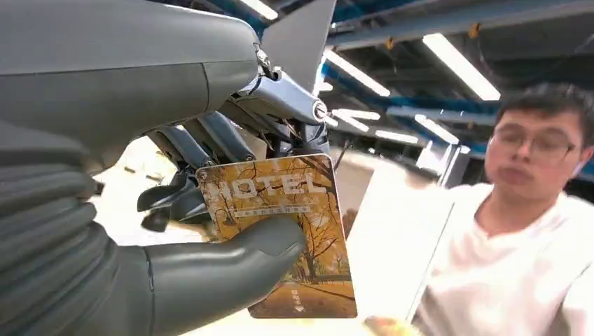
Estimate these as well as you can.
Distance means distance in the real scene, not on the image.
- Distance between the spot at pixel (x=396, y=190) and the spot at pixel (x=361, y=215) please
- Approximately 7.0 cm.
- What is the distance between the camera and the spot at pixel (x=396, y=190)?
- Approximately 44.5 cm.
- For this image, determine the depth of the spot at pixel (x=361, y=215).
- Approximately 42.4 cm.
